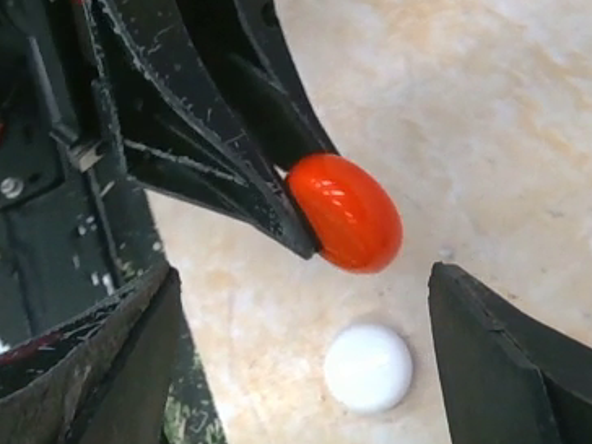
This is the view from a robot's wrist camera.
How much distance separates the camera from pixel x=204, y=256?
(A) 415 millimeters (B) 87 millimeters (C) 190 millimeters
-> (A) 415 millimeters
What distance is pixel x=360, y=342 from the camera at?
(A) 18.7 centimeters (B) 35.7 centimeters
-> (B) 35.7 centimeters
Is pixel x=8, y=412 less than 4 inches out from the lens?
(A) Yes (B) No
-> (A) Yes
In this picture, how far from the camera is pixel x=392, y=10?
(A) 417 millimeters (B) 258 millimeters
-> (A) 417 millimeters
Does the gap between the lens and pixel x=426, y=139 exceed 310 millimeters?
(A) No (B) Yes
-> (B) Yes
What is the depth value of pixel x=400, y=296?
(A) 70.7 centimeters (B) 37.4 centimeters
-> (B) 37.4 centimeters
